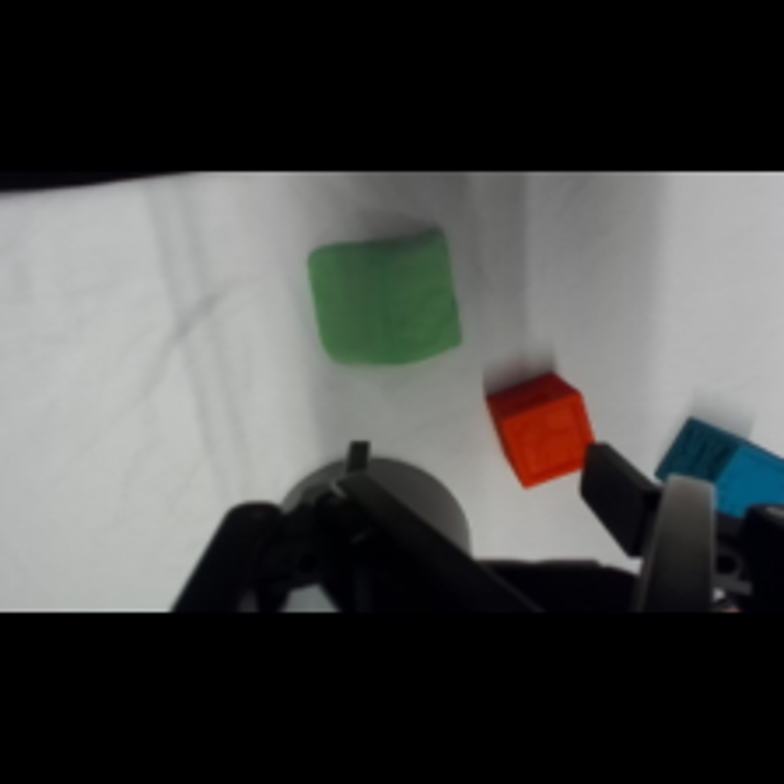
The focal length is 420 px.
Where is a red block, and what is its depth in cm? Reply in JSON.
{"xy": [540, 425], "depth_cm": 28.5}
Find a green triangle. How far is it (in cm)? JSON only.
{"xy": [386, 299], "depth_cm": 28.1}
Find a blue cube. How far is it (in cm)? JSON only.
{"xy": [722, 463], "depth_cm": 29.7}
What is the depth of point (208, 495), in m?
0.348
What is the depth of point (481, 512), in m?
0.356
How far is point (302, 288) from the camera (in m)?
0.308
